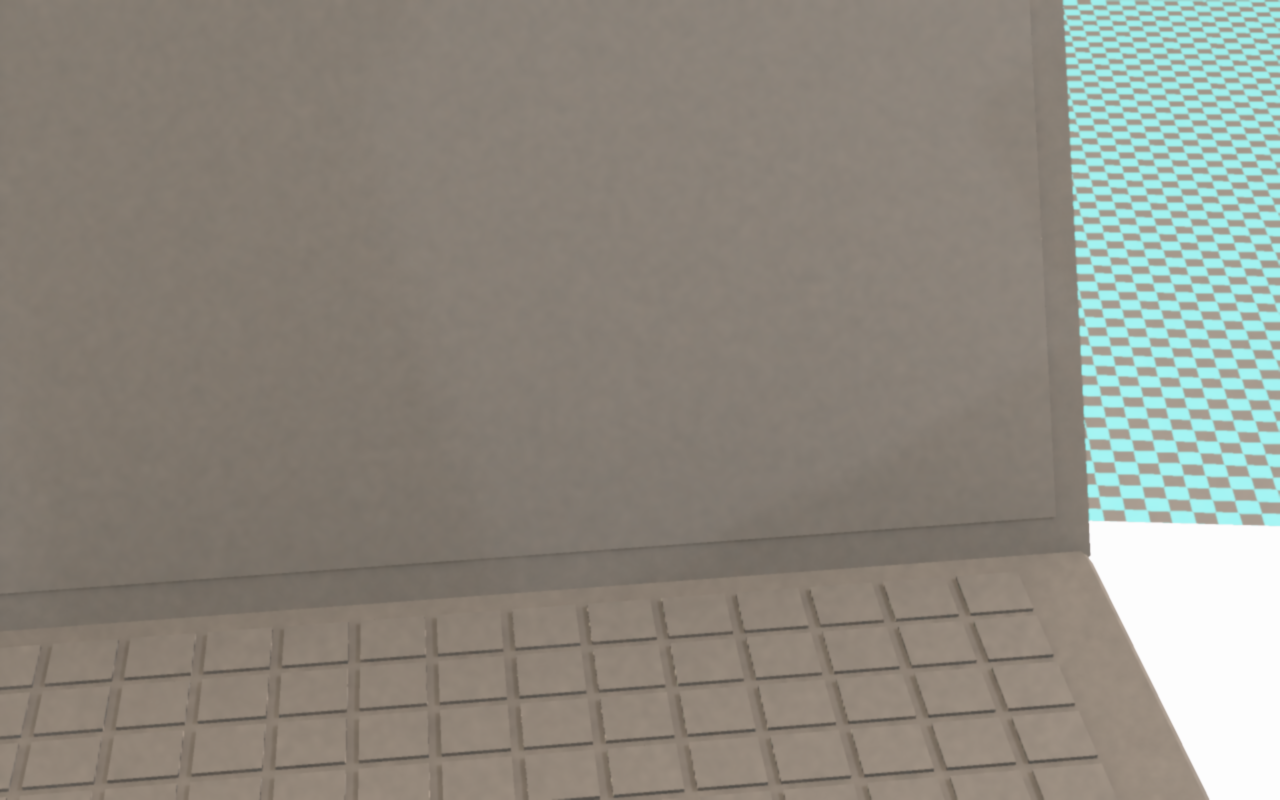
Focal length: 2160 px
Q1. The point at 115,201 vs the point at 1245,197, which is nearer the lens?
[a] the point at 1245,197
[b] the point at 115,201
A1. [b]

Q2. How far is the point at 1068,28 from where the picture was taken?
[a] 310.1 cm
[b] 676.9 cm
[c] 142.1 cm
A2. [a]

Q3. Determine the distance from the point at 45,396 to the point at 919,319.
[a] 138.0 cm
[b] 22.2 cm
[c] 40.8 cm
[d] 75.1 cm
A3. [b]

